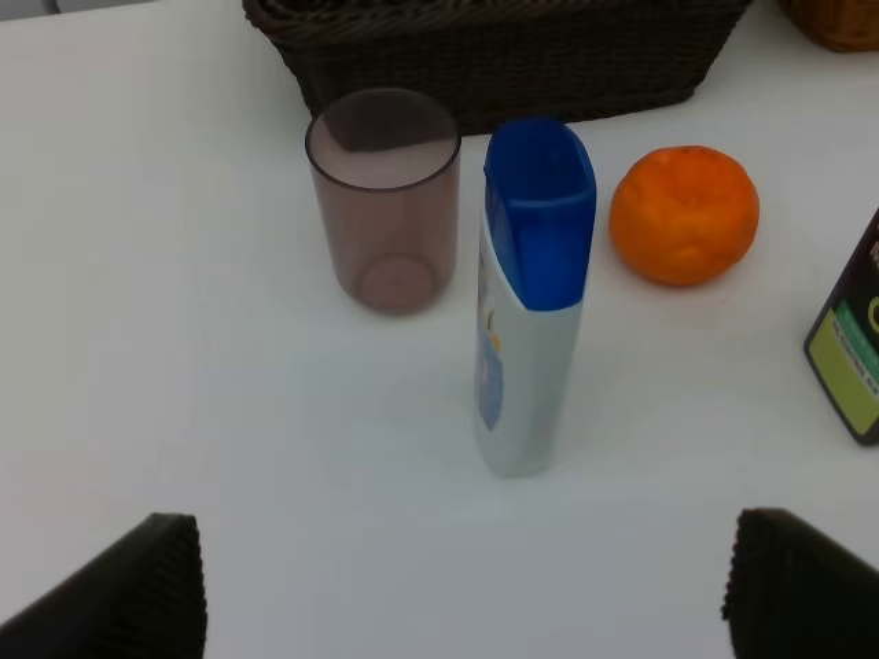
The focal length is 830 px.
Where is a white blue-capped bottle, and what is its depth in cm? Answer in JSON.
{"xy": [539, 212], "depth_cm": 25.4}
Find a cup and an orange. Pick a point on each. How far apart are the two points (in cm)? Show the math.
Cup: pixel (382, 147), depth: about 40.9 cm
Orange: pixel (684, 209), depth: about 41.1 cm
Gap in the image plane: about 15.1 cm
Depth gap = 41.1 - 40.9 = 0.2 cm
Total distance = sqrt(gap in the image plane^2 + depth gap^2) = sqrt(15.1^2 + 0.2^2) = 15.1 cm
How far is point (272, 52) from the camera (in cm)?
56.6
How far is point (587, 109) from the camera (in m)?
0.522
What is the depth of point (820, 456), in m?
0.390
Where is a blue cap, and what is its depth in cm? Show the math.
Location: (539, 168)
Edges: (540, 118), (540, 310)
Span in pixels = 310 - 118 = 192 px
Real span: about 6.3 cm
Depth = focal length * real span / span in pixels = 830 * 6.3 / 192 = 27.2 cm
